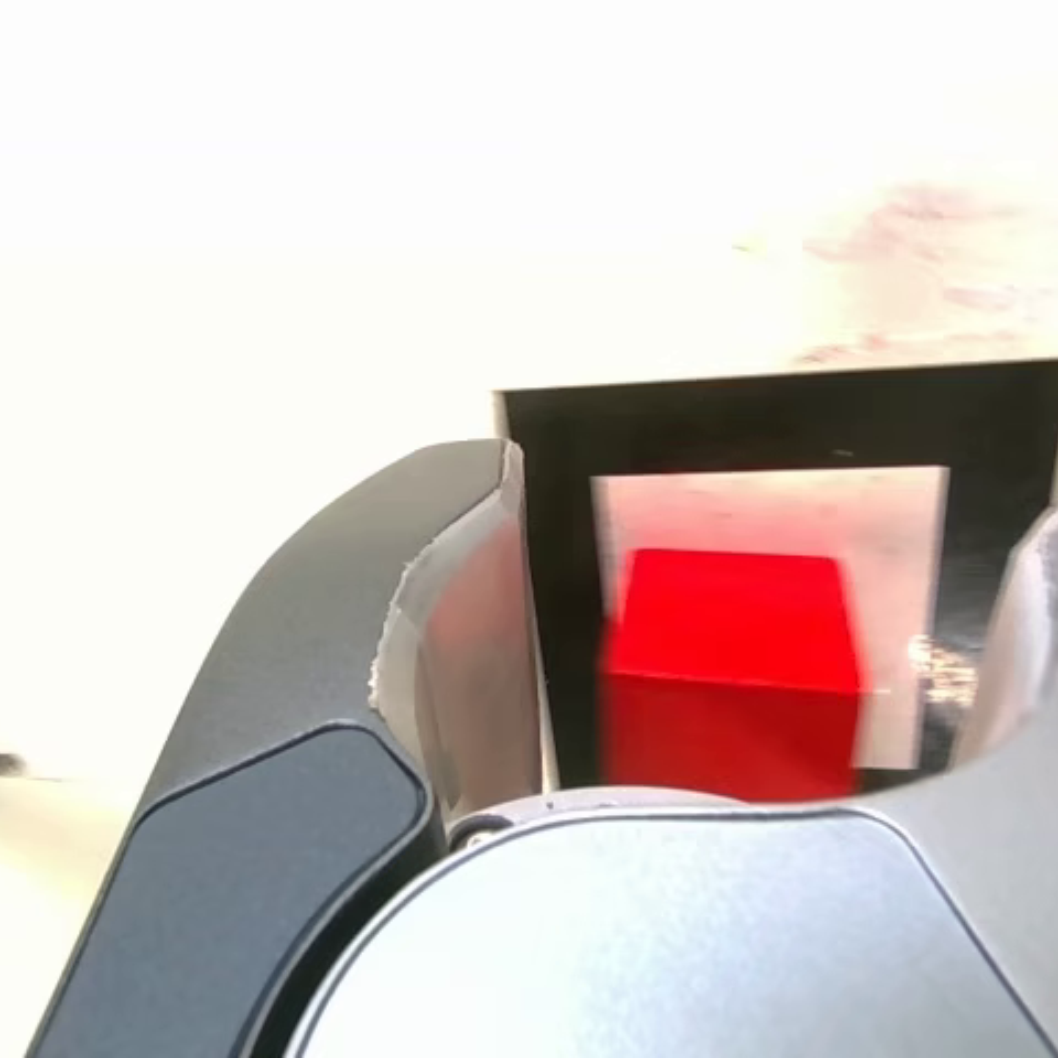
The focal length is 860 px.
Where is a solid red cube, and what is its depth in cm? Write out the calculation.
Position in the image: (728, 682)
Opposite edges: (603, 669), (858, 682)
Span in pixels = sqrt((858 - 603)^2 + (682 - 669)^2) = 255 px
Real span ≈ 4.0 cm
Distance = focal length * real span / span in pixels = 860 * 4.0 / 255 = 13.5 cm
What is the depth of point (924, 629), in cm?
16.6
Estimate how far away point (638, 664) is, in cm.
14.1
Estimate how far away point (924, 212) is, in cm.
13.3
